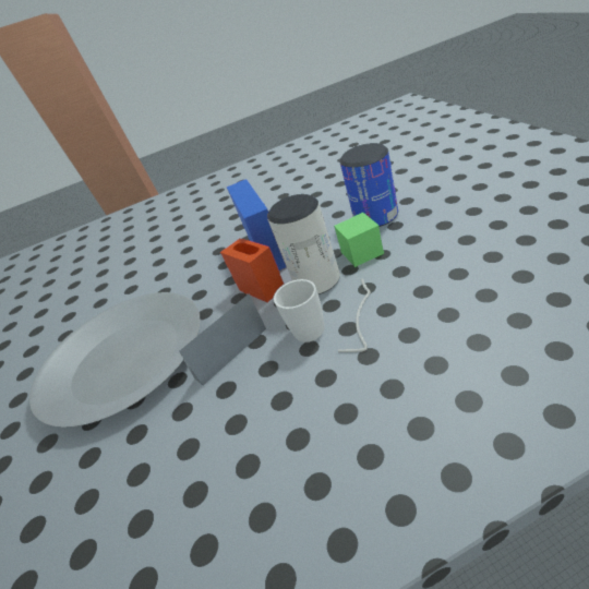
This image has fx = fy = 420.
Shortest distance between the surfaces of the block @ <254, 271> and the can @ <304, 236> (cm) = 1.5 cm
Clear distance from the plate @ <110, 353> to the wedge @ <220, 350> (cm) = 1.9 cm
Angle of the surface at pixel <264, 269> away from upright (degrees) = 0 degrees
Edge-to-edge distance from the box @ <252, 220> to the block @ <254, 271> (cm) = 0.8 cm
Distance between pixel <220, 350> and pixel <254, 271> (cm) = 11.5 cm
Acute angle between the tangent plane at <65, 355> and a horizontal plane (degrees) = 24 degrees
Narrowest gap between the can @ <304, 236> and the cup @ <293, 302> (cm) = 3.8 cm
